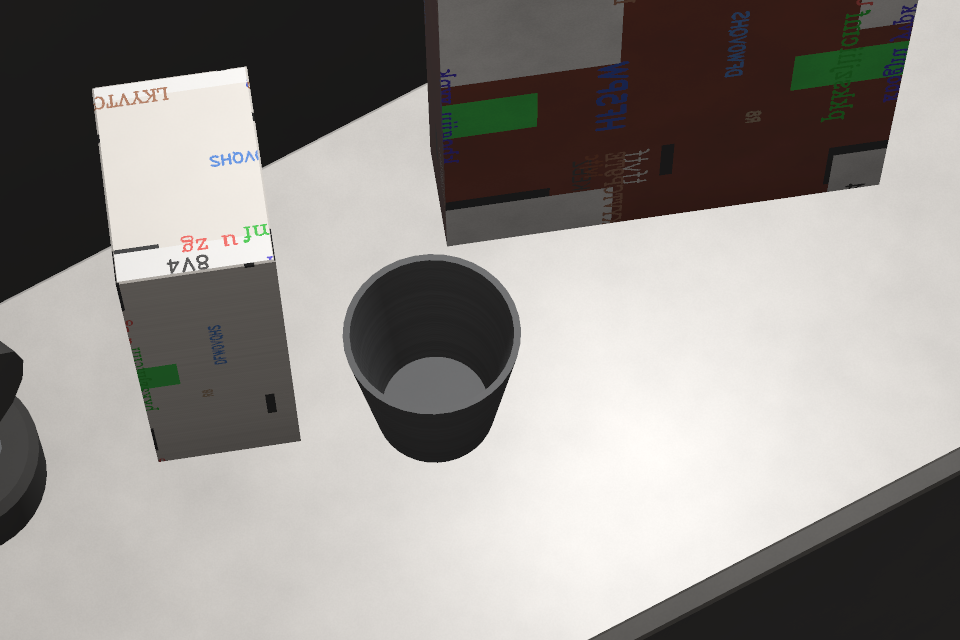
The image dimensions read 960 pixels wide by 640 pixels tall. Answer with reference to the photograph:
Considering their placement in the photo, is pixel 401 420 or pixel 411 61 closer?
pixel 401 420

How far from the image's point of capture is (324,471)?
1.44 m

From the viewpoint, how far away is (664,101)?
1.40 meters

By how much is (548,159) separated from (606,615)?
8.00 inches

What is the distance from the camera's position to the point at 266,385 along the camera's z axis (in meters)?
1.39

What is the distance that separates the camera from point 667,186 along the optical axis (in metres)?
1.47

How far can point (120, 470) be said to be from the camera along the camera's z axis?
1444 mm

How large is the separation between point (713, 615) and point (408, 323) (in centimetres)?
47.5

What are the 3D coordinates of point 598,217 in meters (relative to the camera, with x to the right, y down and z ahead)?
(0.055, -0.047, 1.490)

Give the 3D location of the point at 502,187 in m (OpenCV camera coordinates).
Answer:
(0.010, -0.060, 1.449)

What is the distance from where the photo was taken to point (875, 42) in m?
1.39

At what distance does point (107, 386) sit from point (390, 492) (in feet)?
0.46

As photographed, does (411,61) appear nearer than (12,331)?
No

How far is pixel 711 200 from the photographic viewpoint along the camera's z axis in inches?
58.75

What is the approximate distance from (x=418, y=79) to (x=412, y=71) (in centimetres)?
1.2

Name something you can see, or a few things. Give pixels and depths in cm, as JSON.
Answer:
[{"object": "box", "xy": [196, 262], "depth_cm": 129.1}]

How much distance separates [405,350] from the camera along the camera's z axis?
4.765ft

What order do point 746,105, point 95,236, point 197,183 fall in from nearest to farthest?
point 197,183, point 746,105, point 95,236
